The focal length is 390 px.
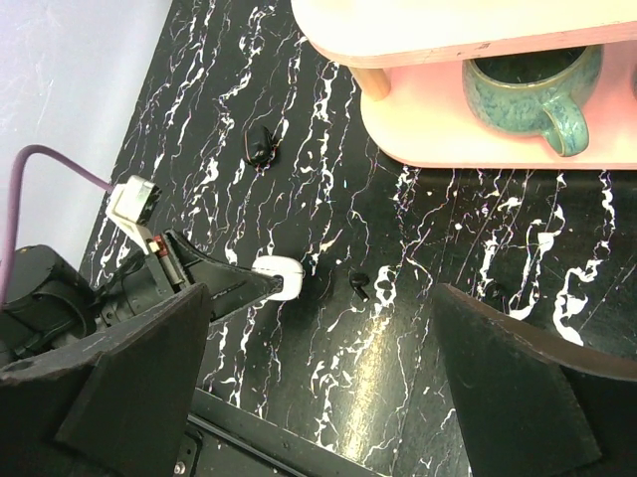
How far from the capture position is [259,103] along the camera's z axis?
56.8 cm

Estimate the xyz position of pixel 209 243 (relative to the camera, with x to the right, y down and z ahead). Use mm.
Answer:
(-158, 2, 545)

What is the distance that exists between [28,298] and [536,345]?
350 mm

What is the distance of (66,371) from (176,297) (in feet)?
0.190

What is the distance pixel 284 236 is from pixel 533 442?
42.8 centimetres

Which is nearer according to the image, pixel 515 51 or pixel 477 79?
pixel 515 51

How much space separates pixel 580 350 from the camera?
8.4cm

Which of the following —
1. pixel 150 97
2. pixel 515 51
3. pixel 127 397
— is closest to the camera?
pixel 127 397

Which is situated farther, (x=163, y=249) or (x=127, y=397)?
(x=163, y=249)

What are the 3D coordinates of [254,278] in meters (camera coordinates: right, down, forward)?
(-0.067, 0.036, 0.386)

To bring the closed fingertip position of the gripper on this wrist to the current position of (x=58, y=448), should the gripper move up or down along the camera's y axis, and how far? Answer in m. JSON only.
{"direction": "down", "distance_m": 0.016}

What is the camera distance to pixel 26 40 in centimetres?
58.7

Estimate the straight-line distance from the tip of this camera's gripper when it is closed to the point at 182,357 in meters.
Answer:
0.053

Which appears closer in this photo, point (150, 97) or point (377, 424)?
point (377, 424)

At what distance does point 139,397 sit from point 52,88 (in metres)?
0.722

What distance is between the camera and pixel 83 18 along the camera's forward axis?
64.7cm

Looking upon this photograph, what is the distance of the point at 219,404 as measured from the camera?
0.480 metres

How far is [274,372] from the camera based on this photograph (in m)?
0.454

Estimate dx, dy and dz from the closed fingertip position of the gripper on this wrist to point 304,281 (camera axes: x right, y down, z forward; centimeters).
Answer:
(-2.0, 2.7, 31.6)

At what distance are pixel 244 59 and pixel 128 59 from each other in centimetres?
27.0

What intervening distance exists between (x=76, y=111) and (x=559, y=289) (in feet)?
2.489

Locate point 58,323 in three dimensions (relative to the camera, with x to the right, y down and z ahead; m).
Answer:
(-0.222, 0.068, 0.324)

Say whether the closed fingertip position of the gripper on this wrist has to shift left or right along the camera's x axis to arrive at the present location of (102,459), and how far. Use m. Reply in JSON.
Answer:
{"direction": "left", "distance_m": 0.044}

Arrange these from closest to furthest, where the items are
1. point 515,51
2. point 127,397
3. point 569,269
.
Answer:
point 127,397, point 515,51, point 569,269

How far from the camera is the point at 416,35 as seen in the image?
248 mm

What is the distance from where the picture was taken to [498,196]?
0.390 m

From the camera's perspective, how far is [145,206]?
0.369 meters
